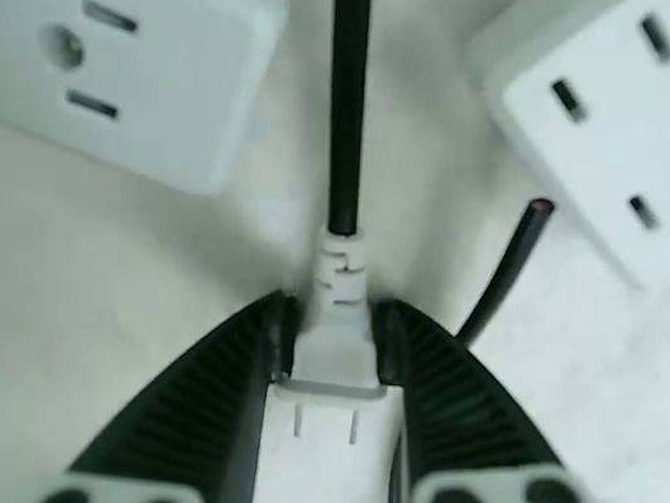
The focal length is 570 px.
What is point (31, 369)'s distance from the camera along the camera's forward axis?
14.0 cm

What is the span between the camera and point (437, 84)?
10.1cm

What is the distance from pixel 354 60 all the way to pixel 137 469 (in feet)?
0.23

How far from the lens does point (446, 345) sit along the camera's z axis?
0.11 metres

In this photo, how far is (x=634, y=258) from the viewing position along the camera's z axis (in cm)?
9.7

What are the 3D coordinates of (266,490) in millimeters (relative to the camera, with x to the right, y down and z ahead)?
(-18, 64, 157)

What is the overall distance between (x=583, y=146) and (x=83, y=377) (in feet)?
0.40

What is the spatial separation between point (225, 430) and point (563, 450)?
0.09 m

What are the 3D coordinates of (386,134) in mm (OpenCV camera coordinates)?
(10, -22, 107)

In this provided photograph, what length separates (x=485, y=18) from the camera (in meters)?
0.10

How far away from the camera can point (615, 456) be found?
0.471 ft

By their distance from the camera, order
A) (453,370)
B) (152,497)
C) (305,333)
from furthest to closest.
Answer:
(305,333)
(453,370)
(152,497)

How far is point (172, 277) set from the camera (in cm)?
12.5

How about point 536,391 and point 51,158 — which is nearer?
point 51,158

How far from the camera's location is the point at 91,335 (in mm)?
134

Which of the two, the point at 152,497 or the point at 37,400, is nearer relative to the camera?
the point at 152,497

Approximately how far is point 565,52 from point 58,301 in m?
0.11

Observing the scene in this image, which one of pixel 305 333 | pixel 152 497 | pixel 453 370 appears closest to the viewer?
pixel 152 497

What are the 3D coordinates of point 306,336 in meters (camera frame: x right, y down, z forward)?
(-0.006, 0.018, 0.122)

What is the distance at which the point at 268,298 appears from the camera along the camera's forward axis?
0.12 metres

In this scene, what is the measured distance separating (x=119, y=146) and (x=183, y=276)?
0.05 metres

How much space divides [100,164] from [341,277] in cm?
5.1

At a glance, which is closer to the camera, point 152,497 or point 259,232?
point 152,497
